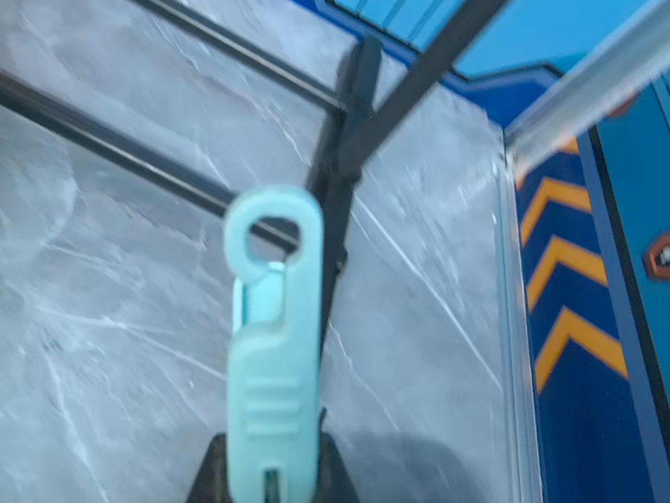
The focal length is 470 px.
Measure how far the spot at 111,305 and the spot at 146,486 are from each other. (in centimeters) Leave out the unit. 10.2
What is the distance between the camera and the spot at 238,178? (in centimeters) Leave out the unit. 38.8
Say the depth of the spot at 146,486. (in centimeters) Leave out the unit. 27.4
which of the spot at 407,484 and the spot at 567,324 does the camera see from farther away spot at 567,324
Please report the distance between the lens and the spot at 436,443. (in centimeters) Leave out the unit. 38.2
